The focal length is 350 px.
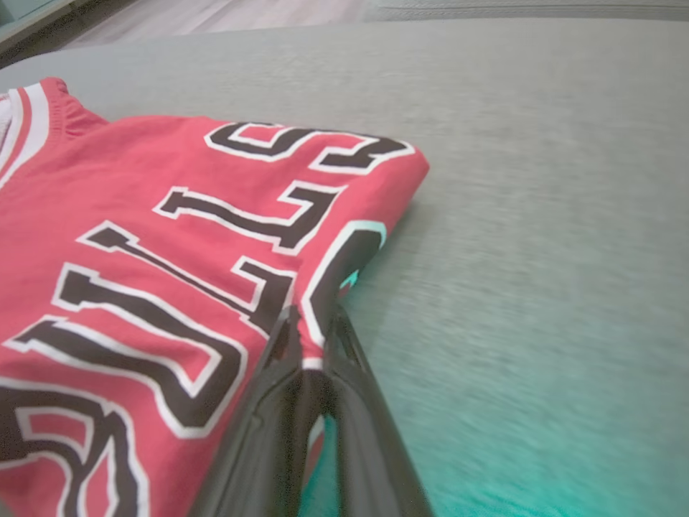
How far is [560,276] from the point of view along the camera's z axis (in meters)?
0.107

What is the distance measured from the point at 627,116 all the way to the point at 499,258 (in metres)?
0.092

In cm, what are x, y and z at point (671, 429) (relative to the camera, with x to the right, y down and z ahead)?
(7.4, 3.9, 8.1)

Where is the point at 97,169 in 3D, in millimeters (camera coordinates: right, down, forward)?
(-116, -43, 159)

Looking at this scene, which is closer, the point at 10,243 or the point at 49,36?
the point at 10,243

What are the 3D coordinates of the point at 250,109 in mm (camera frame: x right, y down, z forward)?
(-49, -78, 188)

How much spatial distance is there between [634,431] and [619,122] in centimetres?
12.0

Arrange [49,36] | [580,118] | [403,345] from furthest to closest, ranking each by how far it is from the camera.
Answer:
[49,36] > [580,118] > [403,345]

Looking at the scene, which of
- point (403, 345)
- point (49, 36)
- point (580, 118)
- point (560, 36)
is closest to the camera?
point (403, 345)

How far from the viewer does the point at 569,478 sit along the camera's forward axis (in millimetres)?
77

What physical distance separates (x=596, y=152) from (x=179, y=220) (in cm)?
15.7

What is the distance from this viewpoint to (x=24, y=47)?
1.676 m

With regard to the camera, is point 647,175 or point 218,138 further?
point 218,138

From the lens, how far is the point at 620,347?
93 millimetres

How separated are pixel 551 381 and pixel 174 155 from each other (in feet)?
0.536

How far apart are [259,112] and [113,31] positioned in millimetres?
2107

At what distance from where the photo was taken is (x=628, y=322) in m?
0.097

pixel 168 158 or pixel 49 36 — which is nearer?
pixel 168 158

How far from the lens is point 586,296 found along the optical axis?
10.2 cm

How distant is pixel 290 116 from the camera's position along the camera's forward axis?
0.582 ft

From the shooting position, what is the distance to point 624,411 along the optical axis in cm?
8.4

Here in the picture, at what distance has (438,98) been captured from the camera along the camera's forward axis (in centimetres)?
17.2

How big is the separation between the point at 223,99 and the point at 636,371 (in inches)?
8.42
